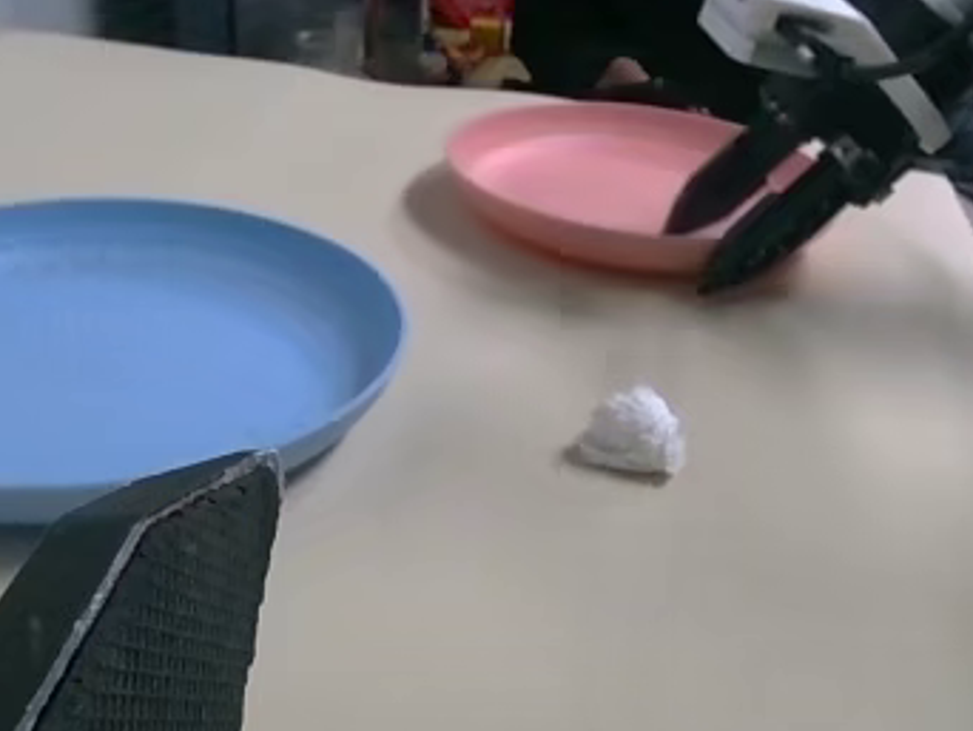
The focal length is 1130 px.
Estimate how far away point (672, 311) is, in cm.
44.9
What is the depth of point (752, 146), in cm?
45.6
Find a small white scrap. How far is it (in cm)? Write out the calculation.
Pixel: (633, 433)
Edge pixels: (584, 432), (684, 432)
Span in the image = 684 - 584 = 100 px
Physical span ≈ 3.1 cm
Depth = focal length · physical span / span in the image = 1130 · 3.1 / 100 = 35.0 cm
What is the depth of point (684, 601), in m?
0.29
